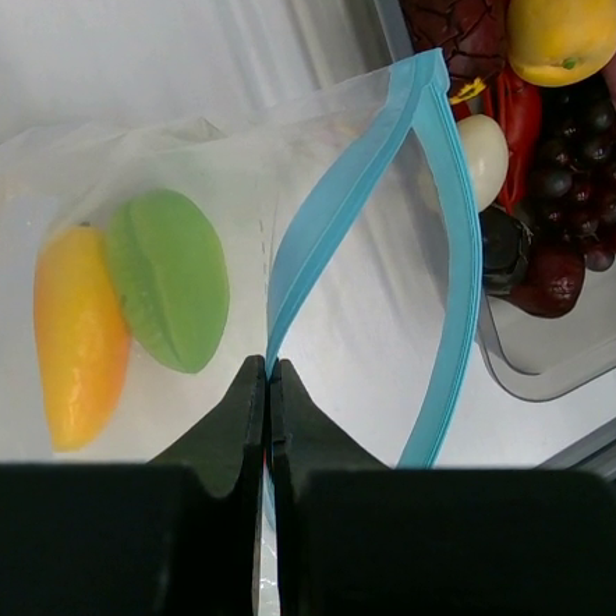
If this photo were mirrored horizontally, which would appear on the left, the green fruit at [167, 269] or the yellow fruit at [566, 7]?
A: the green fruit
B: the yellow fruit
B
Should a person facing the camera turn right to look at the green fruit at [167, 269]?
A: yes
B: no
A
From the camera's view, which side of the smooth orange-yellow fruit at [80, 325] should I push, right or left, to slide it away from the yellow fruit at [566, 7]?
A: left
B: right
B
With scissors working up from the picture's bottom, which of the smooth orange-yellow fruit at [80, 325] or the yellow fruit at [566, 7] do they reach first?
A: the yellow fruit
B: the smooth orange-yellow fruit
B
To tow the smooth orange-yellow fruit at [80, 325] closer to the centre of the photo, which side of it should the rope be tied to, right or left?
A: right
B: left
A
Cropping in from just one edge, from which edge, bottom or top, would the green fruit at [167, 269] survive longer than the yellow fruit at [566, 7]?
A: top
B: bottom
A
